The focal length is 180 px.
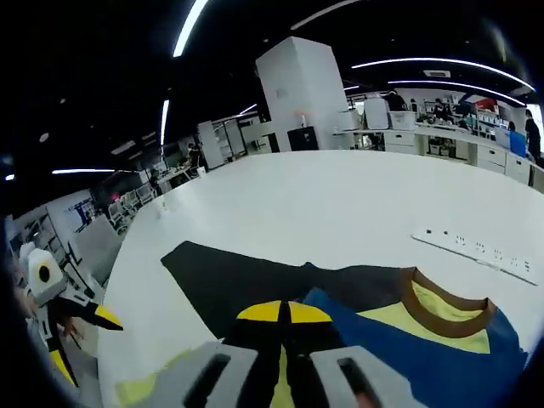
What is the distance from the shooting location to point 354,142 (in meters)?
2.53

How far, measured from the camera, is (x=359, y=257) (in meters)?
0.22

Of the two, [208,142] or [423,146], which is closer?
[423,146]

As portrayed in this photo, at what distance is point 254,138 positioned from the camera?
16.255 ft

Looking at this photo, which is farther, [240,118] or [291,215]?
[240,118]

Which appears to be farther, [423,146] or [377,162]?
[423,146]

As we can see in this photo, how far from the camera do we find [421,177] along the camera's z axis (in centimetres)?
39.4

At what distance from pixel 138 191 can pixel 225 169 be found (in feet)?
15.29

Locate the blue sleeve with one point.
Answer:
(408, 358)

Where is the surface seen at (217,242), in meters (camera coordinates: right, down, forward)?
(-0.131, 0.054, 0.351)

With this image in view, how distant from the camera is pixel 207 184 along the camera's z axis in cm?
91.8

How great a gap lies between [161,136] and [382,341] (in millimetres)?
6180

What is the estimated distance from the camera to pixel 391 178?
0.43 metres

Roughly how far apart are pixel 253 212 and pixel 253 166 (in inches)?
26.70

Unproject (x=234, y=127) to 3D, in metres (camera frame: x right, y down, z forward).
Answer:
(-1.472, -2.825, 5.016)

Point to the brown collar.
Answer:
(433, 302)

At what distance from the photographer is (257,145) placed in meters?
4.92

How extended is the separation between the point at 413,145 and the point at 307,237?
1.98m

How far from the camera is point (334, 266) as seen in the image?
22.4 cm
